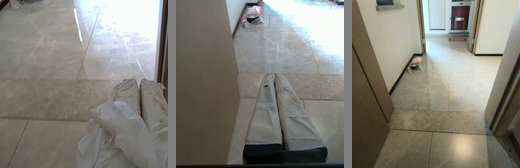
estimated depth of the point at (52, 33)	155.0 centimetres.
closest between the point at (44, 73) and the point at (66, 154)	The point at (66, 154).
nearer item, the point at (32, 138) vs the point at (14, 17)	The point at (32, 138).
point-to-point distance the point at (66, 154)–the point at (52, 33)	91.7 centimetres.
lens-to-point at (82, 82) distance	114.3 centimetres.
